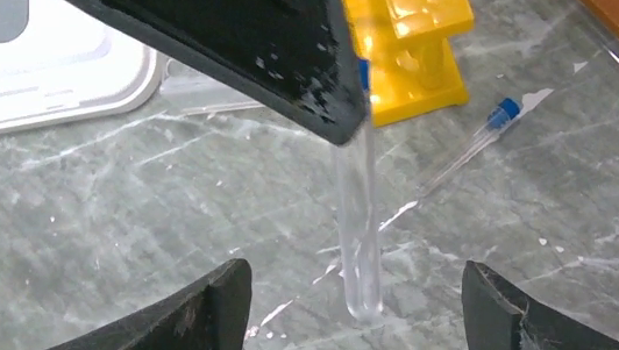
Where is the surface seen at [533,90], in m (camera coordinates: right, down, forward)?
(0.144, -0.055, 0.313)

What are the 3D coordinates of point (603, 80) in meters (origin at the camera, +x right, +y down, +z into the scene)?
(0.187, -0.061, 0.304)

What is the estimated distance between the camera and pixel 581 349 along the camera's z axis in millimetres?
74

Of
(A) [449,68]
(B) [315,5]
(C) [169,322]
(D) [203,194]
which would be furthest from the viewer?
(D) [203,194]

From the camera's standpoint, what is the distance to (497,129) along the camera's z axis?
0.309m

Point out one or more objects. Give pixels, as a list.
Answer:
- tube [360, 225]

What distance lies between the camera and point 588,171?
0.292 meters

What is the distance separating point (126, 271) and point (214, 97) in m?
0.131

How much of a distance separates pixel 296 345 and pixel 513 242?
0.483 ft

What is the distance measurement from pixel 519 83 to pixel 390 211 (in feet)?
0.388

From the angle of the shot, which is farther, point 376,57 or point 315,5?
point 376,57

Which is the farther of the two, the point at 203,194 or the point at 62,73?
the point at 62,73

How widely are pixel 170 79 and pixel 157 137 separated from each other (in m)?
0.042

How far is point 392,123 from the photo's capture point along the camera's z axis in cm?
33.0

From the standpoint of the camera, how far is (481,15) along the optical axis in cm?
33.5

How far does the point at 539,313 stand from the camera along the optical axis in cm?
9.6

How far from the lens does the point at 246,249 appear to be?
0.331 m

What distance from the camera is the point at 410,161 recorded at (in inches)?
12.61
